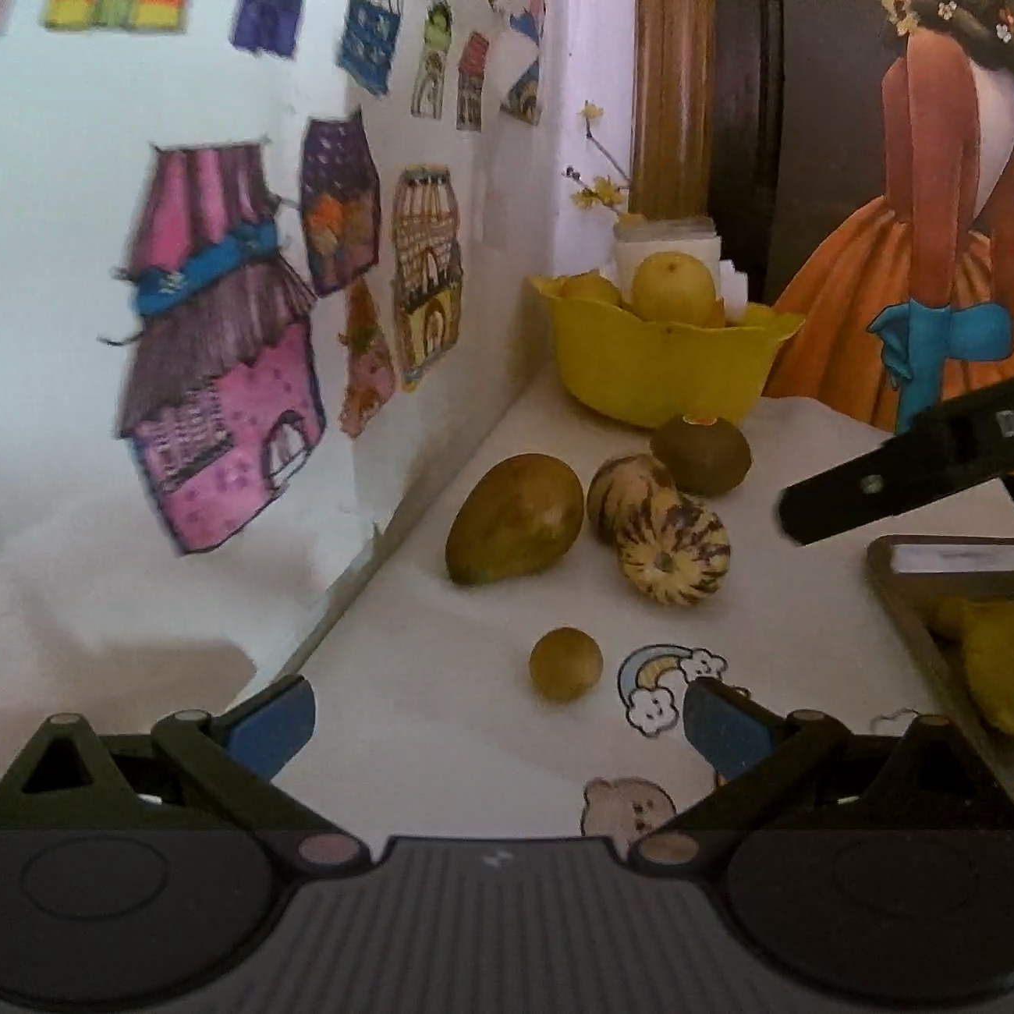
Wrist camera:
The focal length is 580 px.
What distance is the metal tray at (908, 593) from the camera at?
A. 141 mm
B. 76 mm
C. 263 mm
C
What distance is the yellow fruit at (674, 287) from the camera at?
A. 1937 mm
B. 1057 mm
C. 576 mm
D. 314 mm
D
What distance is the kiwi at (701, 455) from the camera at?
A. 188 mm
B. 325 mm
B
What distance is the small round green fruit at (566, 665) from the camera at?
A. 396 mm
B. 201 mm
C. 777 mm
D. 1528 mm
B
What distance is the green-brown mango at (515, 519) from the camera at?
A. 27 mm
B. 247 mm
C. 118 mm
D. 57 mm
B
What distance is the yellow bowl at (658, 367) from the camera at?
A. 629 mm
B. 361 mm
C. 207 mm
B
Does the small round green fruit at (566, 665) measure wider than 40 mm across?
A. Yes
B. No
B
